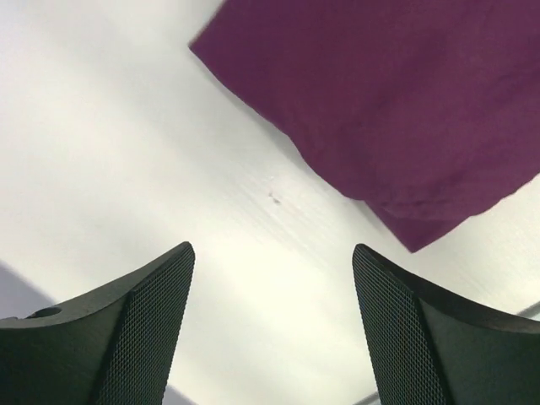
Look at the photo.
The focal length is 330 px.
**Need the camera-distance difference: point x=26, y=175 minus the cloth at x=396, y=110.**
Relative to the camera, point x=26, y=175 is deeper than the cloth at x=396, y=110 by 13.3cm.

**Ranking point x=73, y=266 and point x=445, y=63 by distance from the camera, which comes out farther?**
Checking point x=73, y=266 against point x=445, y=63, the farther from the camera turns out to be point x=73, y=266.

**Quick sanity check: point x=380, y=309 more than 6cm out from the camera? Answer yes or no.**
Yes

